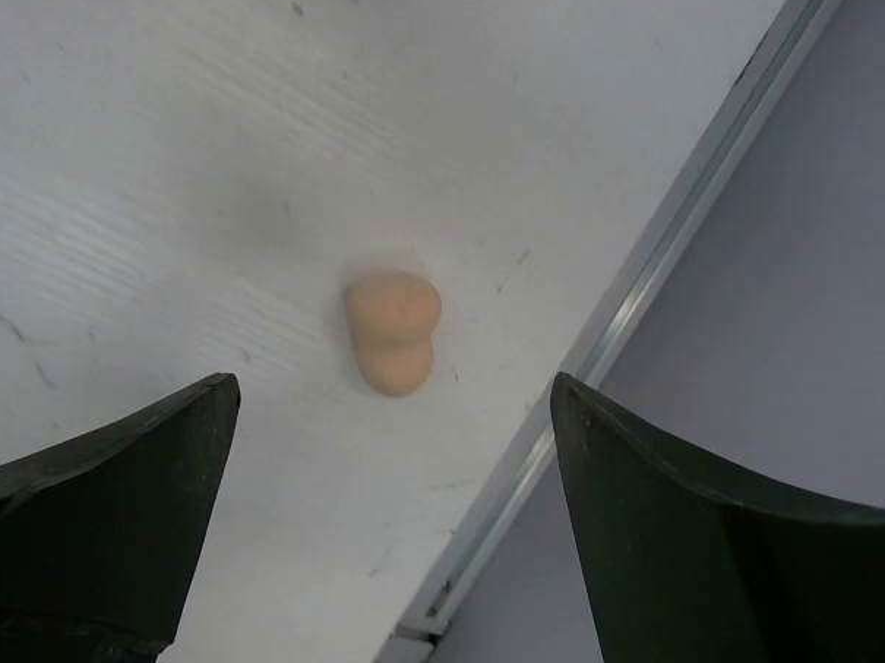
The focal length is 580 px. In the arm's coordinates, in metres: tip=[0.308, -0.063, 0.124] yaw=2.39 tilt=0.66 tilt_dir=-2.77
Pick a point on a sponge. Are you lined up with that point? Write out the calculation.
Sponge: at (392, 332)
Where the gripper would land, going straight down: (324, 289)
Offset right in the image ≈ 0.021 m
Offset up in the image ≈ -0.012 m
Image right, in the arm's axes = (cos(yaw), sin(yaw)) = (cos(2.39), sin(2.39)) = (-0.731, 0.683)
Image up, in the arm's axes = (-sin(yaw), cos(yaw)) = (-0.683, -0.731)
Move = offset right * image right + offset up * image up = 0.021 * (-0.731, 0.683) + (-0.012) * (-0.683, -0.731) = (-0.007, 0.023) m
New position = tip + move = (0.308, -0.063) + (-0.007, 0.023) = (0.301, -0.040) m
Length of the move = sqrt((-0.007)^2 + 0.023^2) = 0.024 m
Lined up (within 0.02 m)? 0.024 >= 0.02, so no
